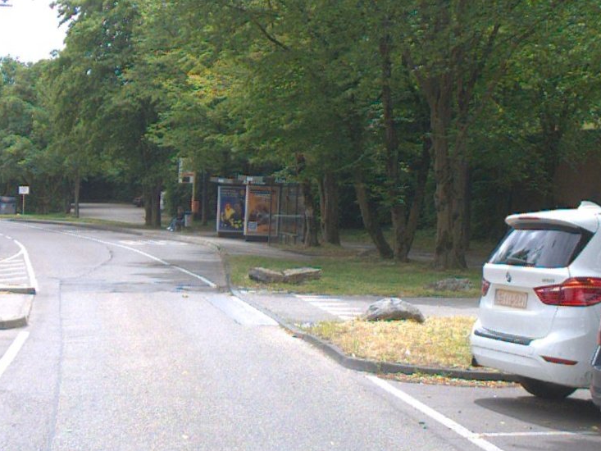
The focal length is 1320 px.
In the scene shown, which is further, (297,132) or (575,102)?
(575,102)

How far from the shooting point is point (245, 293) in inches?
880

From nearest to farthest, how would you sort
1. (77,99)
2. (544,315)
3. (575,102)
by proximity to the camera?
(544,315) < (575,102) < (77,99)

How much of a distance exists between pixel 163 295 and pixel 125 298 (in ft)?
3.03

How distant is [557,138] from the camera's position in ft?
137

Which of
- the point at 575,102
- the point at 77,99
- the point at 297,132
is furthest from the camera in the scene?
the point at 77,99

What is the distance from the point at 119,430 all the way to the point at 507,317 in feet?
11.7

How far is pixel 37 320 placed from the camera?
17.5 m

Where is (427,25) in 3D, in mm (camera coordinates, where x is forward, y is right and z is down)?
(27191, 2574, -3874)

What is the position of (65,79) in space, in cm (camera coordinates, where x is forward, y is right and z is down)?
(7704, -1384, -819)

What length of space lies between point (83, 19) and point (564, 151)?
39.0 meters

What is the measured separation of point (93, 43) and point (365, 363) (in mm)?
64688

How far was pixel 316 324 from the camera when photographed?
17.7 metres

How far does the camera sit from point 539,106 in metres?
39.0

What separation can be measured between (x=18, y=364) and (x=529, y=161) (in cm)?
3059

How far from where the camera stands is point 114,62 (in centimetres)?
6933

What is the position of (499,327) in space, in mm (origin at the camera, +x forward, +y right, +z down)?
(11132, 1636, 802)

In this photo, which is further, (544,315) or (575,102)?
(575,102)

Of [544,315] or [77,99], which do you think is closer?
[544,315]

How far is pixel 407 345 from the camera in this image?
13.5 m

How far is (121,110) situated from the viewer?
68501 mm

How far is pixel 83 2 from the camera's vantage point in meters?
71.3

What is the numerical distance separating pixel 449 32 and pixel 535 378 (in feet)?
66.8
